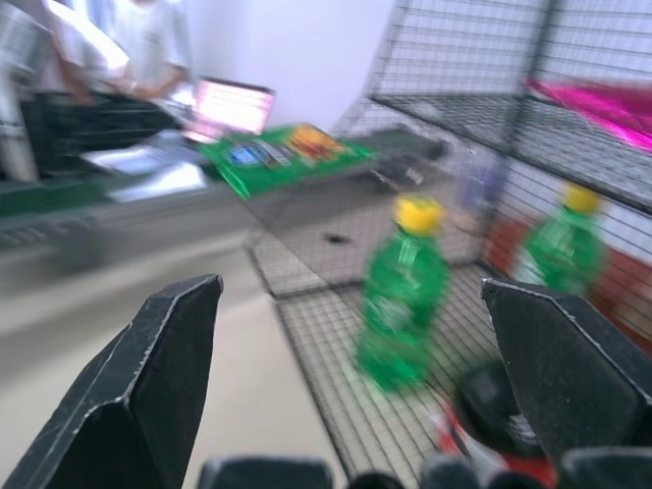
[request] Estimate the camera's range to the spot at 334,280.
A. 0.788 meters B. 0.463 meters
[reply] B.
[request] Estimate the camera's range to the spot at 280,305.
A. 0.425 meters B. 0.214 meters
[reply] A.
[request] Estimate the camera's range to the spot at 567,225.
A. 0.215 meters B. 0.311 meters
[reply] B.
[request] Estimate the camera's range to the spot at 363,335.
A. 0.186 meters B. 0.337 meters
[reply] B.
[request] Estimate the camera's range to the spot at 355,379.
A. 0.352 meters B. 0.115 meters C. 0.242 meters D. 0.167 meters
[reply] A.
[request] Estimate the camera's range to the spot at 110,354.
A. 0.123 meters B. 0.067 meters
[reply] B.
